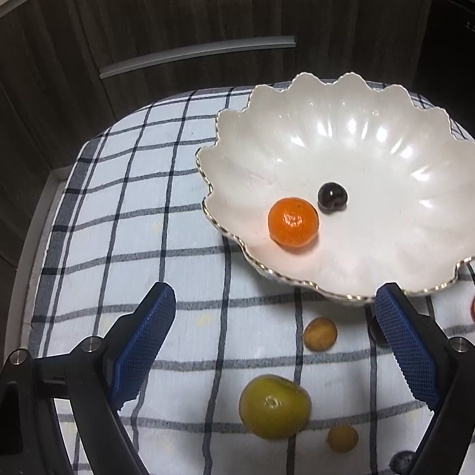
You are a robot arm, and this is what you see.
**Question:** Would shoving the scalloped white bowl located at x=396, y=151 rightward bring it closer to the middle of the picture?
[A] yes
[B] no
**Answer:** B

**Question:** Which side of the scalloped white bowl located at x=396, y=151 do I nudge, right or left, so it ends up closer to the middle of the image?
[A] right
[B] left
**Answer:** A

